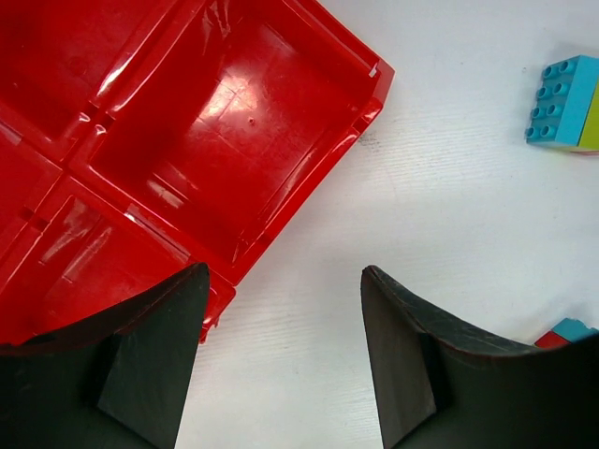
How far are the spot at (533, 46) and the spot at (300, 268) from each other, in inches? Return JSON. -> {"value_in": 10.2}
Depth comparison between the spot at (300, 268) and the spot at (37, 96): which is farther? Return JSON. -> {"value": "spot at (300, 268)"}
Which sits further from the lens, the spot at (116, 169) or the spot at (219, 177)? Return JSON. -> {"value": "spot at (219, 177)"}
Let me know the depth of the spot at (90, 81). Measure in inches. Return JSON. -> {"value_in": 10.4}
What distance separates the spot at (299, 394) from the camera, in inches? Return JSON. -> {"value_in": 12.9}
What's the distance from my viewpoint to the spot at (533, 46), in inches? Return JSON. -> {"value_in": 11.4}
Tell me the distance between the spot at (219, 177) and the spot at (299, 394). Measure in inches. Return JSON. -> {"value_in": 8.0}
